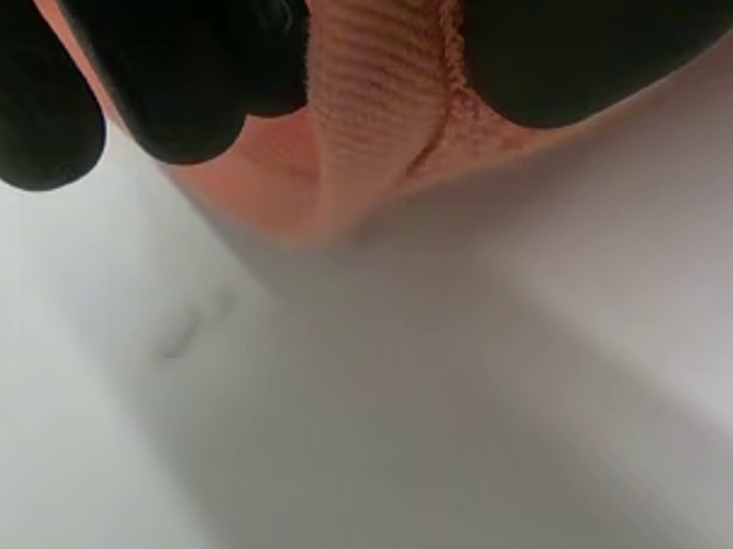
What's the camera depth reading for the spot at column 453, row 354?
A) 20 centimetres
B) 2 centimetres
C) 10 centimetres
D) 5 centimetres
A)
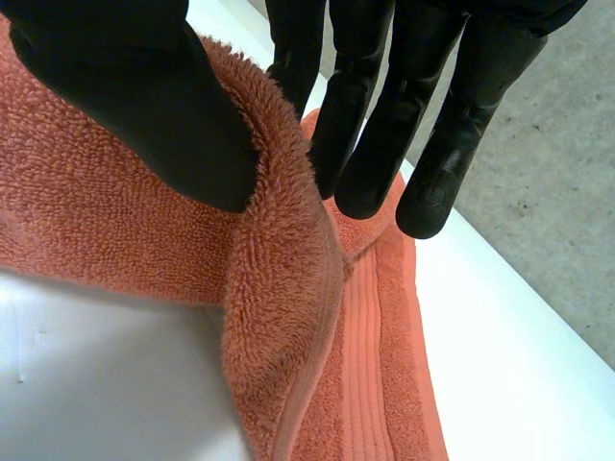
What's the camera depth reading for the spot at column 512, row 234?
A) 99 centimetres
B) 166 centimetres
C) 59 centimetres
C)
